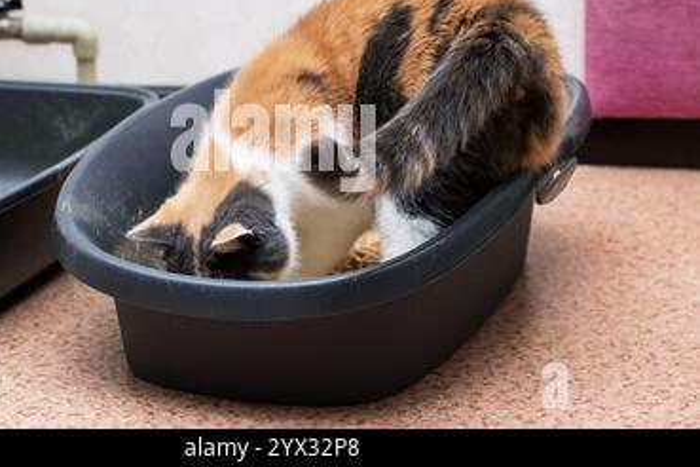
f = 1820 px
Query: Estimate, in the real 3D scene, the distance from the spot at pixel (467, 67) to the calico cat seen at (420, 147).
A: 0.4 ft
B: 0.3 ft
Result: B: 0.3 ft
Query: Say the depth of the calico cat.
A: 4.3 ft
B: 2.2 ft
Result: A: 4.3 ft
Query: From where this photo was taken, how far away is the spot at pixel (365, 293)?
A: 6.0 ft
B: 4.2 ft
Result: B: 4.2 ft
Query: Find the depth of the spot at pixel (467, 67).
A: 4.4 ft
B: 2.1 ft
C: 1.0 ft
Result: A: 4.4 ft
